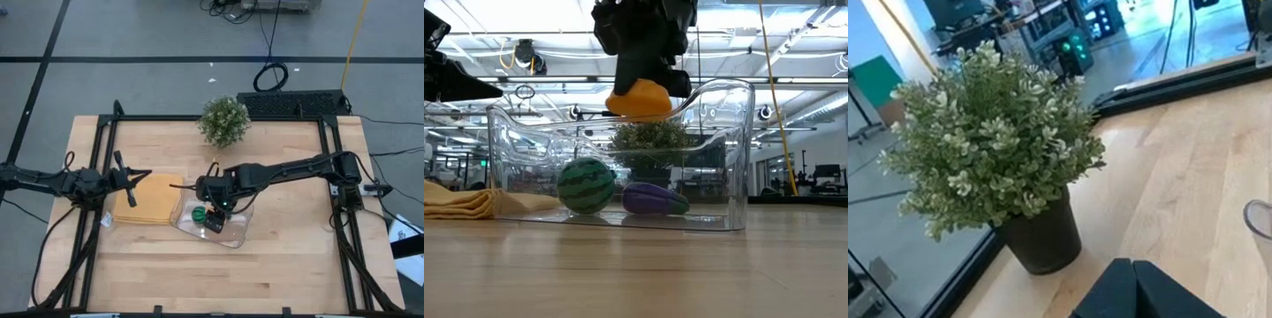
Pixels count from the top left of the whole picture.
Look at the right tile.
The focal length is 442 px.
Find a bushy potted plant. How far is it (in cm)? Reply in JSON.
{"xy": [991, 148], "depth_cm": 33.8}
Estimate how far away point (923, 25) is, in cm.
469.5
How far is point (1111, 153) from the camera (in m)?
0.66
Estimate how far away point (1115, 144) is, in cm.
68.9
